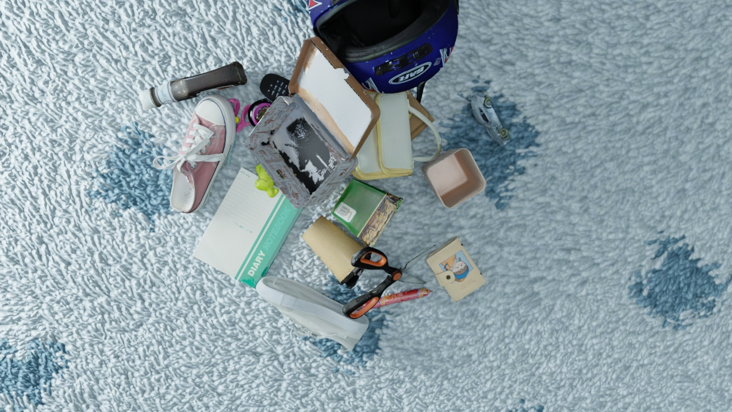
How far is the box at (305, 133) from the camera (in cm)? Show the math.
Edge pixels: (348, 71), (279, 188)
Actual size across the view ≈ 23.6 cm
Size in the image = sqrt((348 - 279)^2 + (188 - 71)^2) = 136 px
Focal length ≈ 520 px
Depth = focal length * actual size / size in the image = 520 * 23.6 / 136 = 90.2 cm
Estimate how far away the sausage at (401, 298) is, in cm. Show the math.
Edge pixels: (375, 304), (430, 291)
Actual size across the view ≈ 12.0 cm
Size in the image = sqrt((430 - 375)^2 + (304 - 291)^2) = 57 px
Depth = focal length * actual size / size in the image = 520 * 12.0 / 57 = 109.5 cm
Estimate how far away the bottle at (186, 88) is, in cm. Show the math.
Edge pixels: (141, 102), (244, 71)
Actual size across the view ≈ 20.3 cm
Size in the image = sqrt((244 - 141)^2 + (102 - 71)^2) = 108 px
Depth = focal length * actual size / size in the image = 520 * 20.3 / 108 = 97.7 cm
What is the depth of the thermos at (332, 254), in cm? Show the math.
Edge pixels: (309, 225), (353, 274)
Actual size across the view ≈ 13.1 cm
Size in the image = sqrt((353 - 309)^2 + (274 - 225)^2) = 66 px
Depth = focal length * actual size / size in the image = 520 * 13.1 / 66 = 103.2 cm
